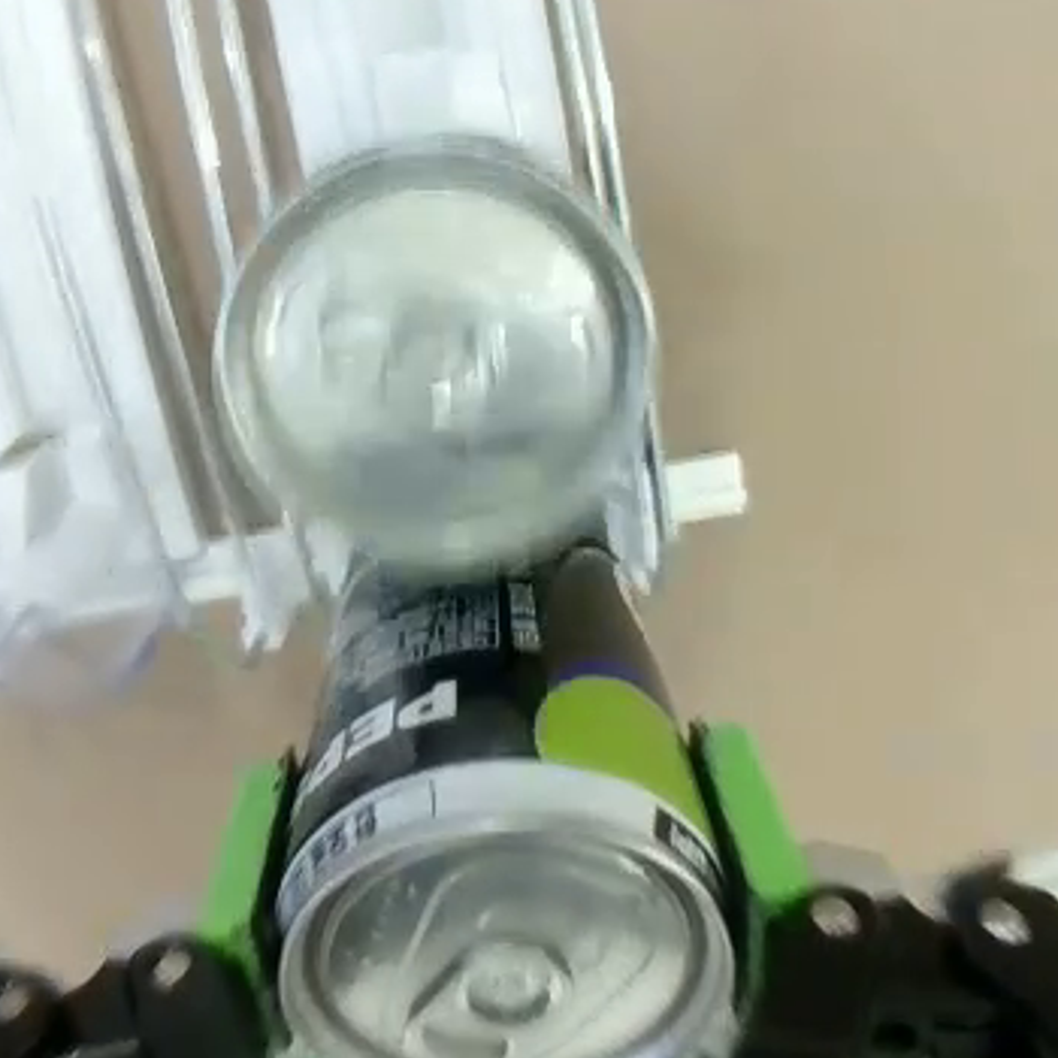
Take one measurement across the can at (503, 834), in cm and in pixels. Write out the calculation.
Real span: about 4.7 cm
Edge pixels: (288, 858), (706, 812)
Span in the image = sqrt((706 - 288)^2 + (858 - 812)^2) = 421 px
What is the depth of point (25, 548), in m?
0.24
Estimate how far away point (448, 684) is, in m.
0.13
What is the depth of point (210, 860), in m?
0.34
